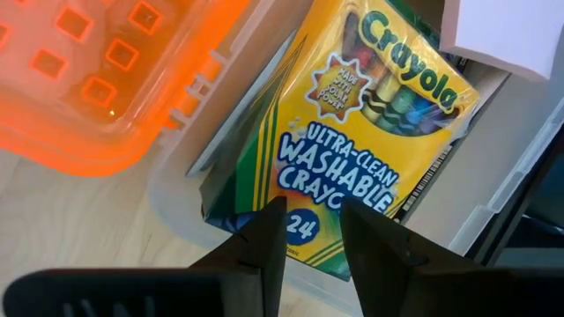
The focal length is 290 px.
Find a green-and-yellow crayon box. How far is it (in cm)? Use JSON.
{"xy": [370, 151], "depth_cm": 10.7}
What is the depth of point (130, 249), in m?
0.130
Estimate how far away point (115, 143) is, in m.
0.118
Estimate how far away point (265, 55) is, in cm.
12.6
